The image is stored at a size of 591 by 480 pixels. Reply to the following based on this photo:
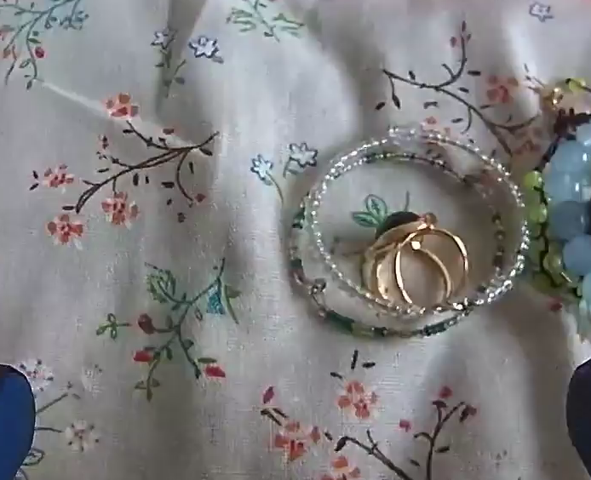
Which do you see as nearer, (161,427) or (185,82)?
(161,427)

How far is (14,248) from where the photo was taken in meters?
0.180

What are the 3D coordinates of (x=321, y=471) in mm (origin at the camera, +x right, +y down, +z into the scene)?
(6, 60, 154)

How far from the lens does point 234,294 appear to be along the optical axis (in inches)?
6.84

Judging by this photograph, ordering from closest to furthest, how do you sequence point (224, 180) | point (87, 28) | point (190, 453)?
point (190, 453), point (224, 180), point (87, 28)

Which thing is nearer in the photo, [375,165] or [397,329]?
[397,329]

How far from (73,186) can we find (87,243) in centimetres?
2.0

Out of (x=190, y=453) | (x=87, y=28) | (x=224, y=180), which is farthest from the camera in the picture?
(x=87, y=28)

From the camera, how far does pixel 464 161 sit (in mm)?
191

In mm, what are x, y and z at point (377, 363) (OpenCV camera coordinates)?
(22, 34, 167)

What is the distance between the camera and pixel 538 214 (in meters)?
0.176

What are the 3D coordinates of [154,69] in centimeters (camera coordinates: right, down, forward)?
(-4.7, -5.6, 20.0)

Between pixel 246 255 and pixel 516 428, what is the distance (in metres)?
0.089

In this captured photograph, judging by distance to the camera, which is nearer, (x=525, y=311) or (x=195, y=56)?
(x=525, y=311)

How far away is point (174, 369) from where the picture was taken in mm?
166

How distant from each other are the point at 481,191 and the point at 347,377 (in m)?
0.071

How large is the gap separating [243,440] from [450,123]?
0.381ft

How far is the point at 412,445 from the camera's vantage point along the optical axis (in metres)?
0.158

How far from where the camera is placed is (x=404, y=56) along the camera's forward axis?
20.2 centimetres

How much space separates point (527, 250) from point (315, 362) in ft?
0.230

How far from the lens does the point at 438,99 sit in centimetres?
19.8

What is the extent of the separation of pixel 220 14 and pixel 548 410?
0.531 ft

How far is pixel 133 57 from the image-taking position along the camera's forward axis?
0.665ft
